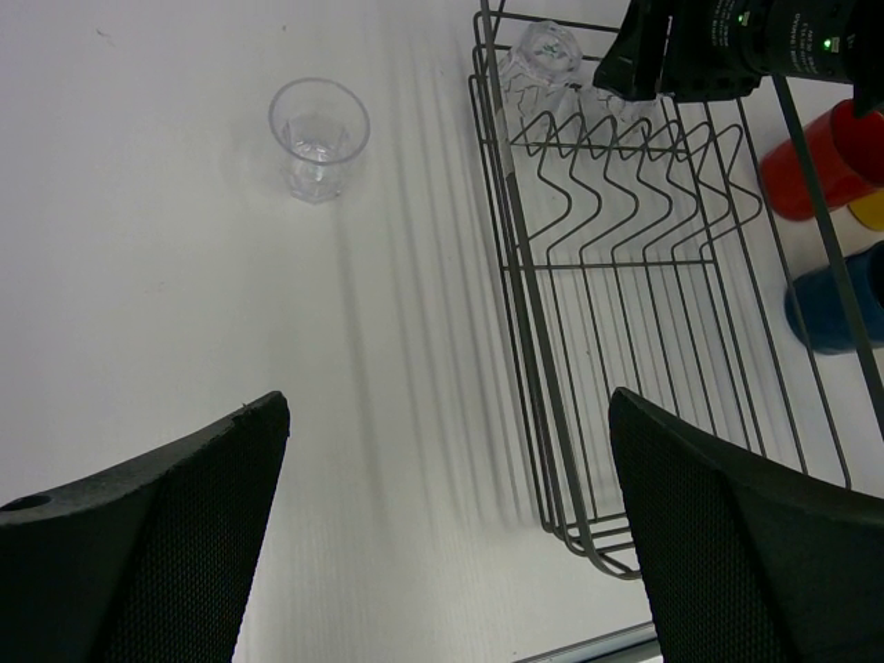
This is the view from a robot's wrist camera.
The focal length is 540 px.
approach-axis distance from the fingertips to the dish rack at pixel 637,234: 28 cm
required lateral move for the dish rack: right
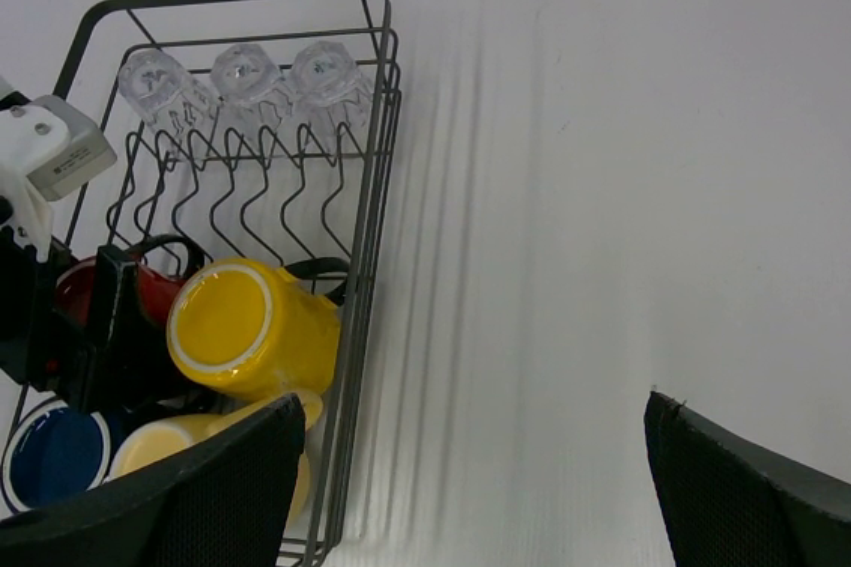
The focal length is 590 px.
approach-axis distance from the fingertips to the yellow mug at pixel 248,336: 14 cm
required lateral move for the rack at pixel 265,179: left
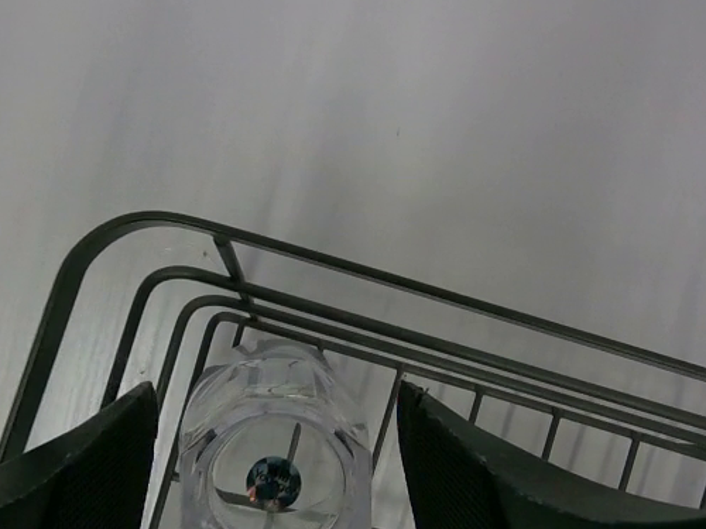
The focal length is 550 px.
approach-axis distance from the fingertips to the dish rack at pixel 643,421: 3 cm
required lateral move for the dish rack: right
